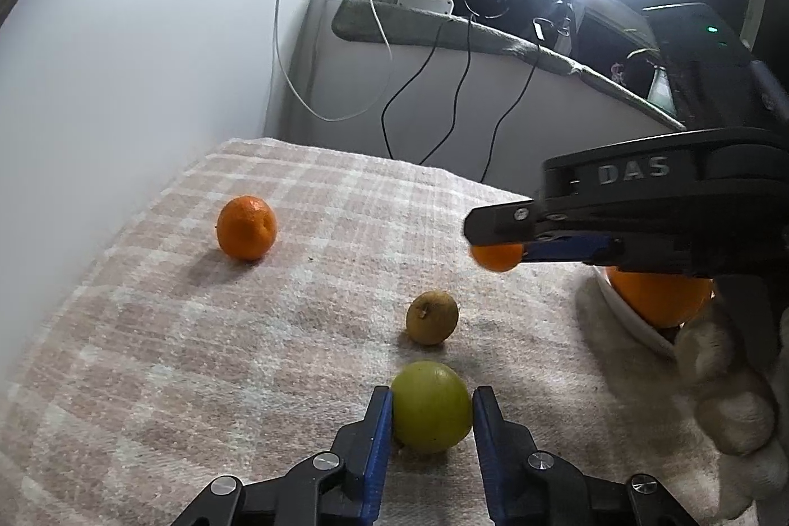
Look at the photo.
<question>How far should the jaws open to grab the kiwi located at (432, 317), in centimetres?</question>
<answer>2.6</answer>
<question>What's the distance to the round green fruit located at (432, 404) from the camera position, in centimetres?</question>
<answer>11.5</answer>
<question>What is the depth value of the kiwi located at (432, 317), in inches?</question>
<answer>6.6</answer>
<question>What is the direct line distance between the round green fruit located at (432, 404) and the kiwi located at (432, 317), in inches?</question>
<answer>2.3</answer>
